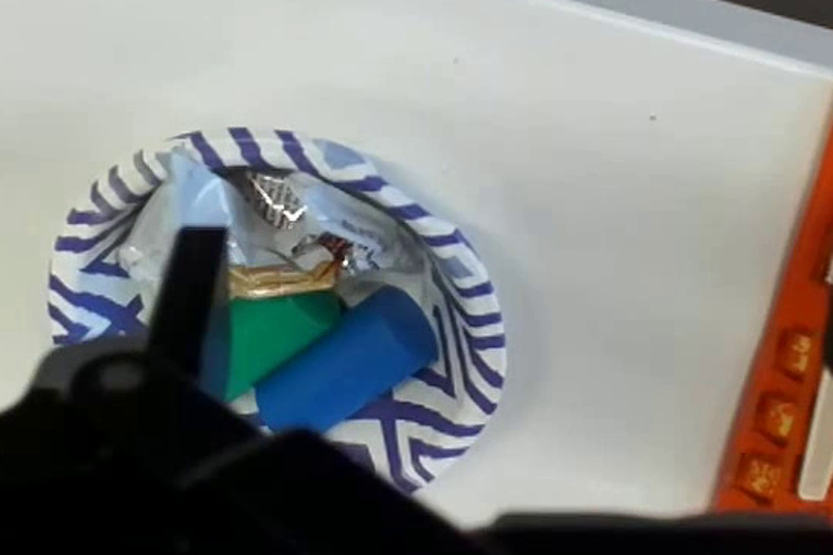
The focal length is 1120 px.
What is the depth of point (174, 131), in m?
0.370
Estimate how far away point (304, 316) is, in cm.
36.6
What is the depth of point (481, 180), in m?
0.360
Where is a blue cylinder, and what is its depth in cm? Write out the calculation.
Pixel: (379, 345)
Opposite edges: (323, 337), (367, 401)
Span in pixels = √((367 - 323)² + (401 - 337)²) = 78 px
Physical span ≈ 2.6 cm
Distance = focal length · physical span / span in pixels = 1120 · 2.6 / 78 = 37.3 cm
